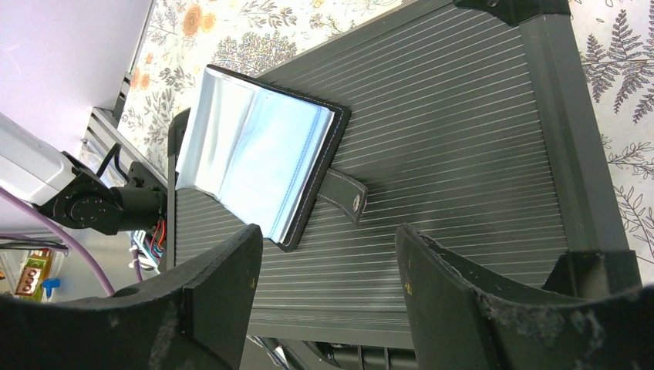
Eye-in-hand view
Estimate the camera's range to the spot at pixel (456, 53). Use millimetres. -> 181
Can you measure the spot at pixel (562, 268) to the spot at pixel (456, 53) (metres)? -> 0.119
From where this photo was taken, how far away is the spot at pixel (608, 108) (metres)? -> 0.224
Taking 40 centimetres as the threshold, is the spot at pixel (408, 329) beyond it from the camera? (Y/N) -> N
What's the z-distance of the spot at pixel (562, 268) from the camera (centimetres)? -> 14.6
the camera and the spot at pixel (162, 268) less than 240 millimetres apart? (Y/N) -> N
